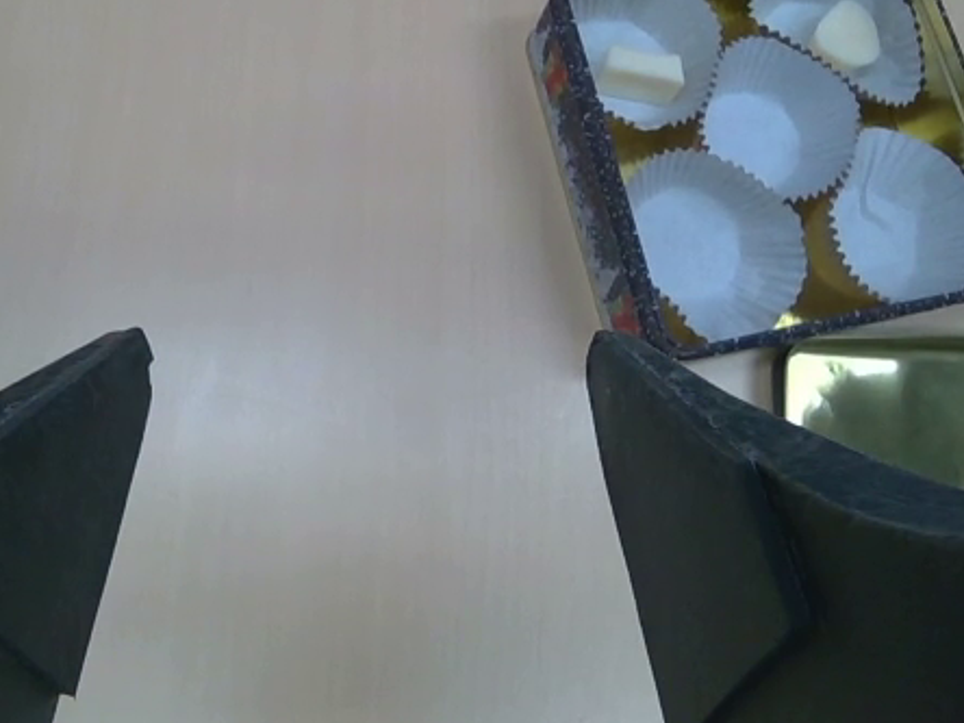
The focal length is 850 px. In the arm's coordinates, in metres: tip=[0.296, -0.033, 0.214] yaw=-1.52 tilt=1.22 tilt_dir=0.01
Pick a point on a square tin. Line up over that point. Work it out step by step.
Square tin: pixel (572, 103)
Spot straight below the gripper: (338, 456)
Error right in the image ~ 0.095 m
Error up in the image ~ 0.140 m
Image right, in the arm's axes = (cos(yaw), sin(yaw)) = (cos(-1.52), sin(-1.52)) = (0.051, -0.999)
Image up, in the arm's axes = (-sin(yaw), cos(yaw)) = (0.999, 0.051)
Move = error right * image right + error up * image up = 0.095 * (0.051, -0.999) + 0.140 * (0.999, 0.051) = (0.145, -0.088) m
Target = tip + move = (0.296, -0.033) + (0.145, -0.088) = (0.441, -0.121) m
Length of the move = sqrt(0.145**2 + (-0.088)**2) = 0.170 m
Lined up to begin with (within 0.02 m)? 0.170 >= 0.02, so no
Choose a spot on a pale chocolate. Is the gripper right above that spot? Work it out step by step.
Pale chocolate: pixel (645, 72)
Spot straight below the gripper: (338, 456)
Error right in the image ~ 0.131 m
Error up in the image ~ 0.161 m
Image right, in the arm's axes = (cos(yaw), sin(yaw)) = (cos(-1.52), sin(-1.52)) = (0.051, -0.999)
Image up, in the arm's axes = (-sin(yaw), cos(yaw)) = (0.999, 0.051)
Move = error right * image right + error up * image up = 0.131 * (0.051, -0.999) + 0.161 * (0.999, 0.051) = (0.168, -0.123) m
Target = tip + move = (0.296, -0.033) + (0.168, -0.123) = (0.464, -0.156) m
Length of the move = sqrt(0.168**2 + (-0.123)**2) = 0.208 m
Lined up (within 0.02 m)? 0.208 >= 0.02, so no
